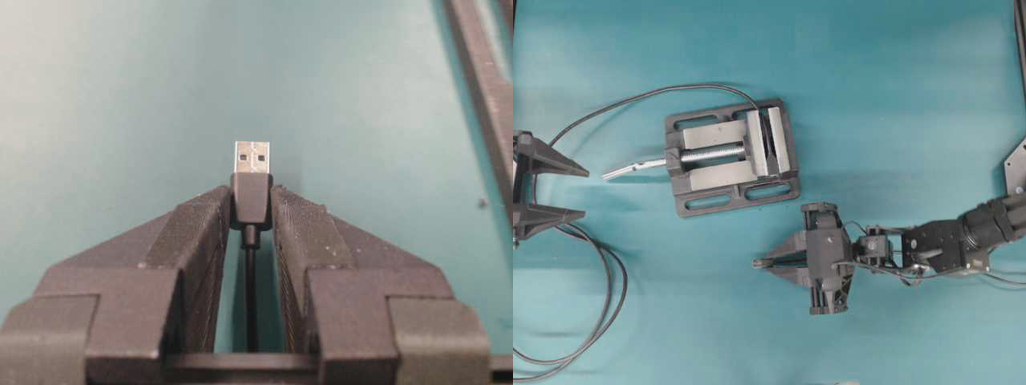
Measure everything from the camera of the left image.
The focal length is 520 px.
The distance between the lens and the point at (40,101) is 20 cm.
The distance separating the point at (40,101) and the point at (474,245) is roughly 17 cm.
In this image, the depth of the point at (182,171) is roughly 19 cm.
Looking through the camera, the point at (474,245) is about 18 cm away.
